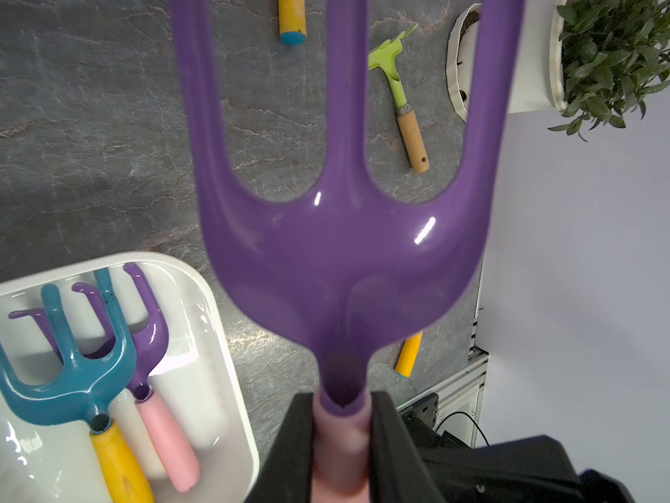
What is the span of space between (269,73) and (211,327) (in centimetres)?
22.6

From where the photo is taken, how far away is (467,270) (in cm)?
8.3

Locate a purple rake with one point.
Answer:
[342,243]

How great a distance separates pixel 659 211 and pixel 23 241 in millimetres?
774

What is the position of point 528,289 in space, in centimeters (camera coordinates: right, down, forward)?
(40.7, 7.4, 59.6)

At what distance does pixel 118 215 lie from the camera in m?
0.22

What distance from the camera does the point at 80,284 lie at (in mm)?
209

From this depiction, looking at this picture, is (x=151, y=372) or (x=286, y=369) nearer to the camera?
(x=151, y=372)

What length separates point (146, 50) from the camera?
0.21 metres

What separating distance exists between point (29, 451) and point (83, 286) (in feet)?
0.40

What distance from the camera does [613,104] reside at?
34.4cm

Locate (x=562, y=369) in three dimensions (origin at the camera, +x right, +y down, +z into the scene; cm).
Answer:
(46.3, 22.5, 58.1)

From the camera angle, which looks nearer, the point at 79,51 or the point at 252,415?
the point at 79,51

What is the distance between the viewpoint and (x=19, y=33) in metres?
0.18

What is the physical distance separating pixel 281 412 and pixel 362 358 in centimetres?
31.8

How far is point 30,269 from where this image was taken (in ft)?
0.65

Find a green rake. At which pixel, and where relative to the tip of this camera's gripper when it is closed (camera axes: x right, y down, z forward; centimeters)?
(401, 95), offset (8.6, -23.8, 26.8)

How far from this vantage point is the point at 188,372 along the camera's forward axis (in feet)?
0.88

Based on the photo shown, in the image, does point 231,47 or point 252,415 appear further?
point 252,415
